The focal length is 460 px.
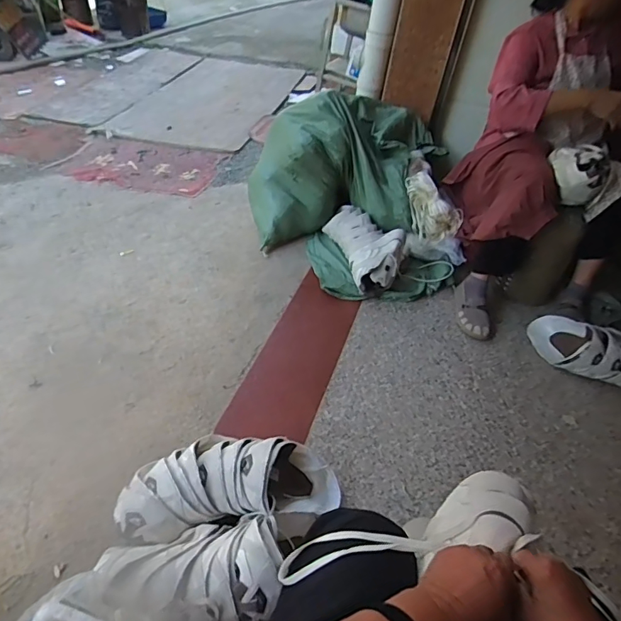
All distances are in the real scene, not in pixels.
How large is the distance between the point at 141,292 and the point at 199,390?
51.3 cm

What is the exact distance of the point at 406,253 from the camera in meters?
1.606

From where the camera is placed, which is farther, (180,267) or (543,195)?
(180,267)

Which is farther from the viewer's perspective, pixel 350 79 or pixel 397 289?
pixel 350 79

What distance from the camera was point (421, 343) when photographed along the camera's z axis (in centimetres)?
137.8

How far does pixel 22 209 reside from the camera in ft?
6.435

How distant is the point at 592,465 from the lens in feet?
3.805

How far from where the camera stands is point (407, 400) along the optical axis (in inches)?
48.08

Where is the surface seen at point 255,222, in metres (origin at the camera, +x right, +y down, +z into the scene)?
(-0.215, -0.339, 1.746)

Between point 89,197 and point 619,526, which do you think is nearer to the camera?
point 619,526

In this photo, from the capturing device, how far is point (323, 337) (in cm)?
136.7

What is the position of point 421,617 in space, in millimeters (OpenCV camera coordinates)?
(100, 279, 417)

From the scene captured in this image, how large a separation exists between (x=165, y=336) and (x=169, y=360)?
112 millimetres

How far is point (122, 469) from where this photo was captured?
3.350 feet

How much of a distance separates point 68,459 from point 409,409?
84.7 centimetres

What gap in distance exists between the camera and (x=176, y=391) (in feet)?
3.897

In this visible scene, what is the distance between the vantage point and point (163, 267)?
1651mm

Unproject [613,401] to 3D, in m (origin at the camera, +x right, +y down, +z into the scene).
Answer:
(0.830, 0.249, 1.287)

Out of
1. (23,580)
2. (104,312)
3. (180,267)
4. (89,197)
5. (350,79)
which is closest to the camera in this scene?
(23,580)

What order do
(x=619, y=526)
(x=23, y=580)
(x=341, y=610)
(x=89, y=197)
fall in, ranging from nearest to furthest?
(x=341, y=610) < (x=23, y=580) < (x=619, y=526) < (x=89, y=197)

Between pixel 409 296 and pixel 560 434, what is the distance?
1.918 ft

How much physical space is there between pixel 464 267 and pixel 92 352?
4.229 ft

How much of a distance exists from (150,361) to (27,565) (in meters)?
0.551
